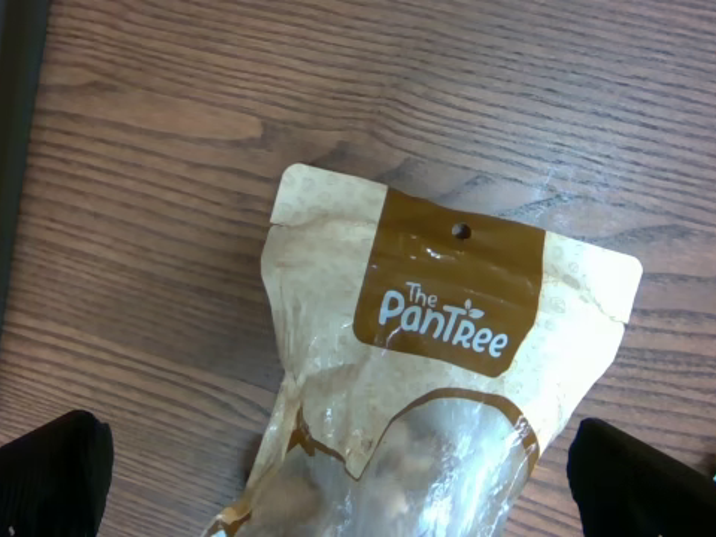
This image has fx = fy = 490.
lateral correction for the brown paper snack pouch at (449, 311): Right
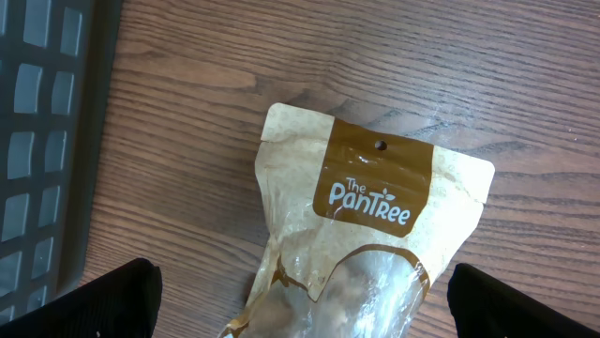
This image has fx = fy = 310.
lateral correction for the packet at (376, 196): Right
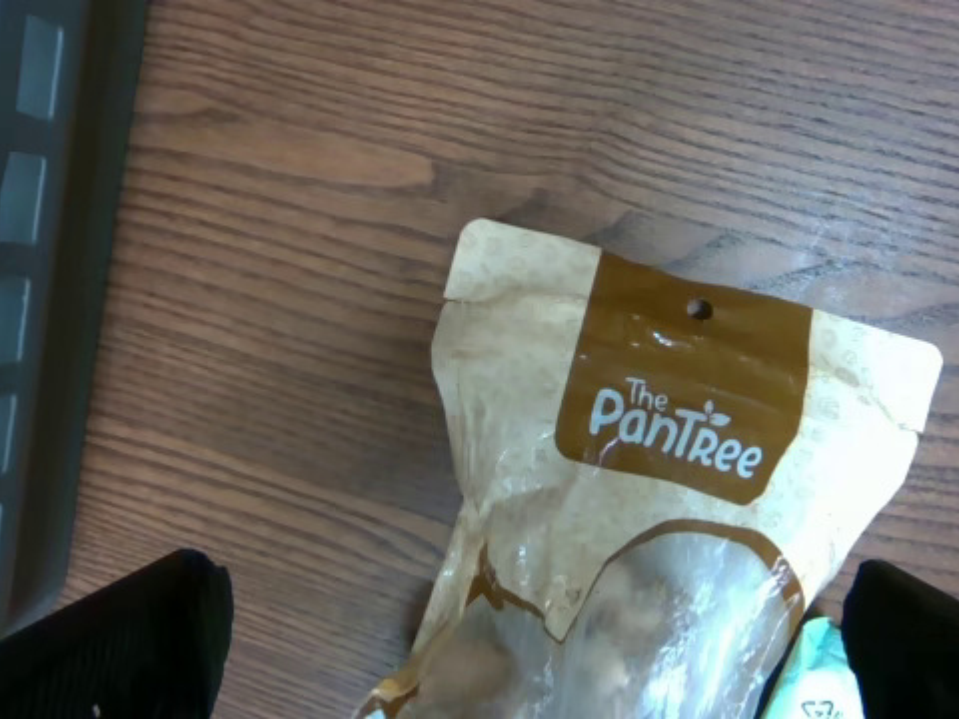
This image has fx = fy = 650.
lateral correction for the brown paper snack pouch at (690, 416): Right
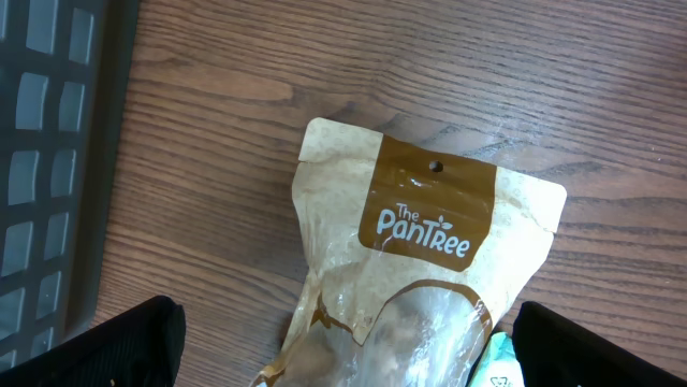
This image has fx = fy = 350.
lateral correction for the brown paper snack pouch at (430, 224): Right
